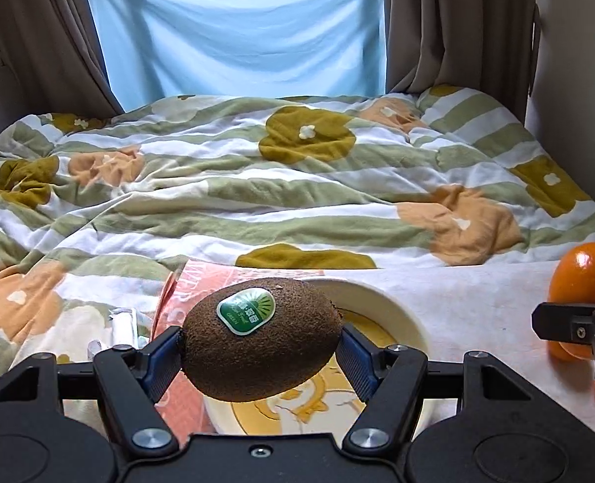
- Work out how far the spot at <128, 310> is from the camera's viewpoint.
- 61.4 centimetres
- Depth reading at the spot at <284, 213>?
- 79.8 centimetres
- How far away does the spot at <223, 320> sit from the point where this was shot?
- 12.2 centimetres
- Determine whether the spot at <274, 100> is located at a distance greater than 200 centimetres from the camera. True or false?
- false
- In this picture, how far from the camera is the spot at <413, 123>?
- 110.1 centimetres
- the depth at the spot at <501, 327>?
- 34.5 centimetres
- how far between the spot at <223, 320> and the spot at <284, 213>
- 68.2 centimetres
